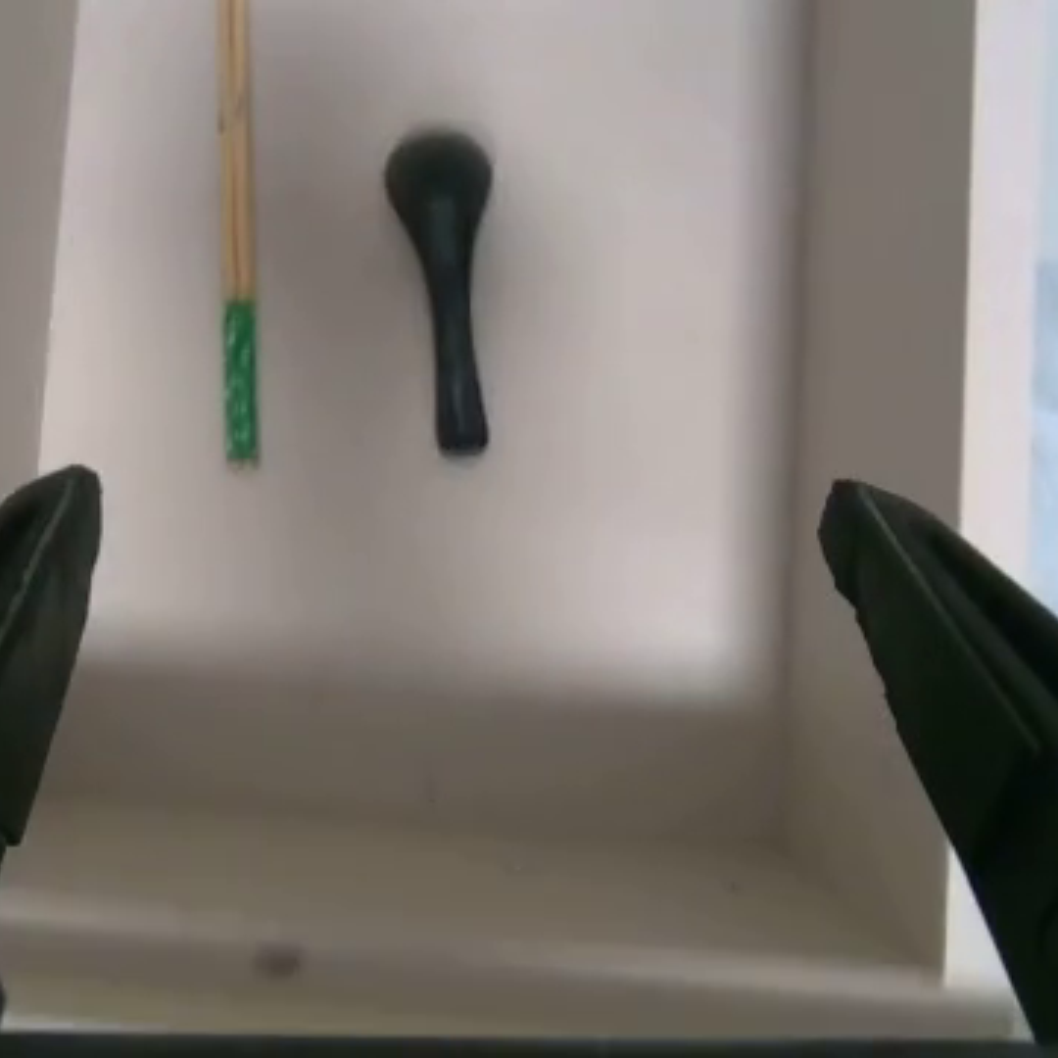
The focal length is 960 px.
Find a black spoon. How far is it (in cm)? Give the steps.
Pixel: (439, 174)
Endpoints: (437, 133), (437, 445)
Size in the image = 445 − 133 = 312 px
Physical size ≈ 13.3 cm
Depth = focal length × physical size / size in the image = 960 × 13.3 / 312 = 40.9 cm
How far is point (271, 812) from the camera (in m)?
0.41
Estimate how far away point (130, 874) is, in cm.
31.6
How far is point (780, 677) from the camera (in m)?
0.41
